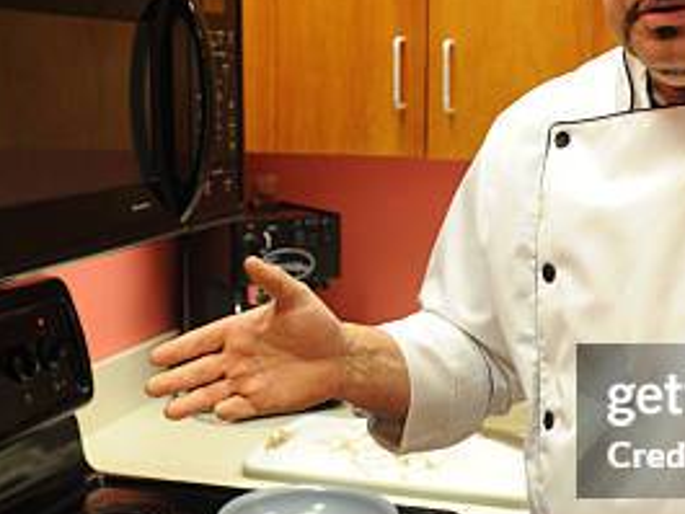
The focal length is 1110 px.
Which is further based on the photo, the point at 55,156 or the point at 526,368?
the point at 526,368

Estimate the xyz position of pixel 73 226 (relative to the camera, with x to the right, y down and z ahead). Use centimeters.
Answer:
(-25, -3, 106)

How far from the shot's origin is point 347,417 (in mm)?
1993

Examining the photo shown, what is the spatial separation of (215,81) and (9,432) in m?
0.48

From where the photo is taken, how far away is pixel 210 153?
124cm

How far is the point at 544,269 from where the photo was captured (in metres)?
1.21

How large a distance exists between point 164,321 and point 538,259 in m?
1.15

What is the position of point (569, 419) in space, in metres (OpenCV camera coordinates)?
(0.24, 0.17, 1.18)

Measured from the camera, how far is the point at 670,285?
1110mm

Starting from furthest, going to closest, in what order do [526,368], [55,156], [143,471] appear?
1. [143,471]
2. [526,368]
3. [55,156]

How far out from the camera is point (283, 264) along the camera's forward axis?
2093mm

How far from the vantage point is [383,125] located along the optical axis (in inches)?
71.1

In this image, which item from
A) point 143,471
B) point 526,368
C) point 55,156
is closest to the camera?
point 55,156

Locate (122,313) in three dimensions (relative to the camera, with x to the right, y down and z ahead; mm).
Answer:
(-402, 104, 2084)

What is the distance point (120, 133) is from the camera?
1.14 metres

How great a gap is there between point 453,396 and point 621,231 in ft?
0.95

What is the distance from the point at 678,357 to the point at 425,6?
847mm

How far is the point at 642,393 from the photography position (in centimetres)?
113

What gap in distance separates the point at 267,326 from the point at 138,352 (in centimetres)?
103

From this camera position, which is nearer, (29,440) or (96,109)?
(96,109)

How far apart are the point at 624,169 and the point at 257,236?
1.01 meters

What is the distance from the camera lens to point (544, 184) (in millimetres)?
1229

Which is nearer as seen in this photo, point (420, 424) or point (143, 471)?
point (420, 424)
